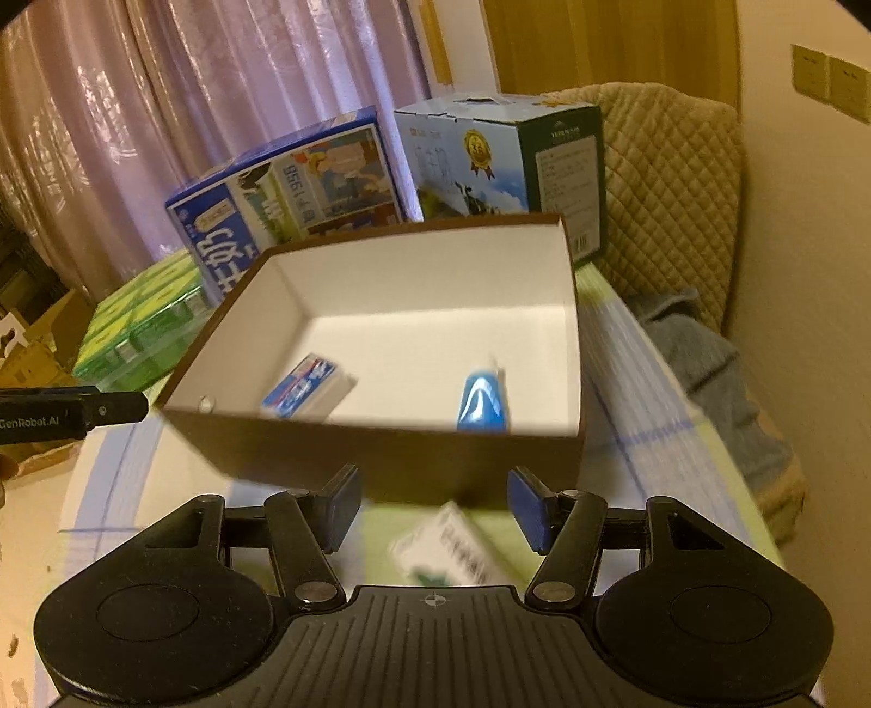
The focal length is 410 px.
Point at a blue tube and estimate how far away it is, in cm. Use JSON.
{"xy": [482, 409], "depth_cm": 34.2}
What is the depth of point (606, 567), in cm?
22.9
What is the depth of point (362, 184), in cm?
42.4
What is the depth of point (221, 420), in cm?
27.0
